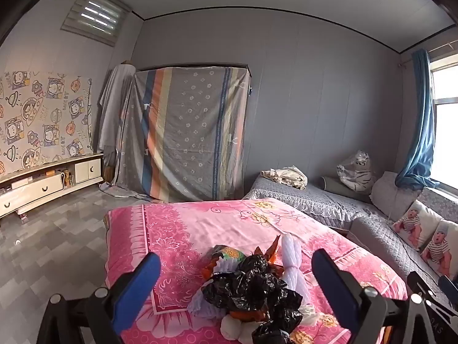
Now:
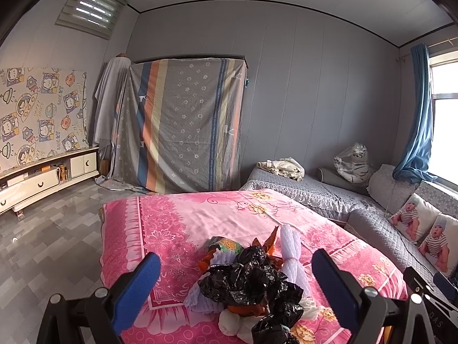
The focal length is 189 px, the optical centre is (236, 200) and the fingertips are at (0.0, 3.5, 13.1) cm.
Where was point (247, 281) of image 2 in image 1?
[248, 288]
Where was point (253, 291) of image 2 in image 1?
[254, 297]
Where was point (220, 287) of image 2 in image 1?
[223, 294]
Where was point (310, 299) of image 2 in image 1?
[309, 306]
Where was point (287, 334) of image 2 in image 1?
[286, 339]
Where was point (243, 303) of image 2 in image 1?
[244, 309]
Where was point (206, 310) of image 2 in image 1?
[209, 316]
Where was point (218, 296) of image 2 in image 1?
[221, 302]
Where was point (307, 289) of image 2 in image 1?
[306, 297]
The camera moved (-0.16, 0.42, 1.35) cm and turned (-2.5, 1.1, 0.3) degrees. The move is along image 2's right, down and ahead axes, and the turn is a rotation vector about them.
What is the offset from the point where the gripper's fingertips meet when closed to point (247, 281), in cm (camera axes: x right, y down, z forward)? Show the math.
Match in image 1: (248, 288)
Lens distortion: small
Without the rotation = (248, 288) rotated by (2.5, -1.1, -0.3) degrees = (245, 278)
Shift in y = 278 - 281 = -3 px, too small to triangulate
Depth ≈ 23.4 cm
Right of the camera ≈ 1.5 cm
Down from the camera ≈ 10.7 cm
Offset = (right, down, depth) - fingertips = (1.5, 10.7, 23.4) - (0.0, 3.5, 13.1) = (1.5, 7.2, 10.3) cm
Between the fingers? no
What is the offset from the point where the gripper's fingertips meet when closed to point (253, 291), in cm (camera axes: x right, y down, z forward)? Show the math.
Match in image 1: (254, 297)
Lens distortion: too large to triangulate
Depth ≈ 22.7 cm
Right of the camera ≈ 2.2 cm
Down from the camera ≈ 11.9 cm
Offset = (right, down, depth) - fingertips = (2.2, 11.9, 22.7) - (0.0, 3.5, 13.1) = (2.2, 8.4, 9.6) cm
Between the fingers? no
